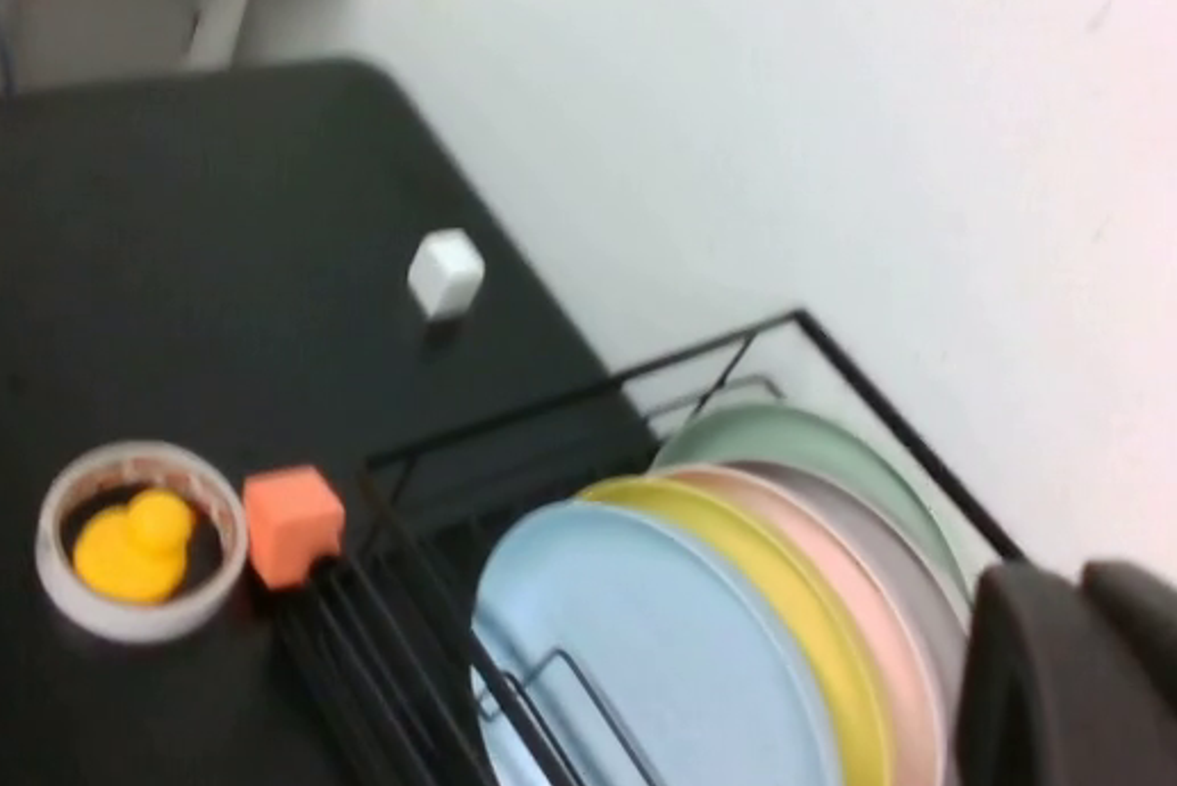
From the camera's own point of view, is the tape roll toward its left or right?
left
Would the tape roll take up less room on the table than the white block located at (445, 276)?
no
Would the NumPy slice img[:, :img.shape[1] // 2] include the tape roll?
yes
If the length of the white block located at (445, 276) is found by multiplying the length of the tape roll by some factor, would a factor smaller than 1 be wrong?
no
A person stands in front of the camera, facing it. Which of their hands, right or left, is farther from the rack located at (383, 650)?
left
